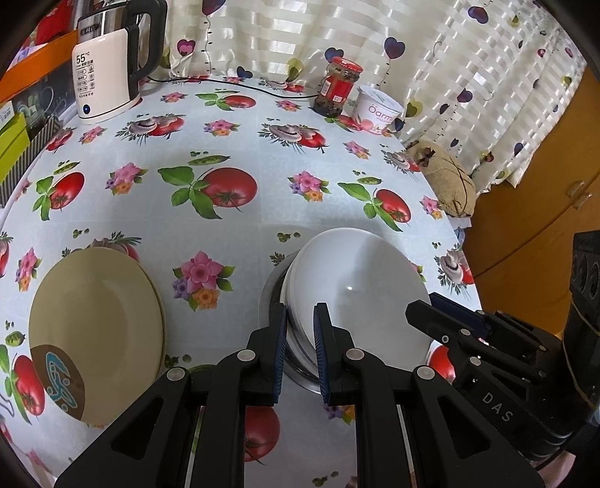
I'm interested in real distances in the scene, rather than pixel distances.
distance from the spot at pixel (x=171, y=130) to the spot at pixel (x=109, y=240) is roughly 8.1 in
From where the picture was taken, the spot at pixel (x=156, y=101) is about 12.5 in away.
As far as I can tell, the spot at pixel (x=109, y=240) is 7.1 in from the camera.
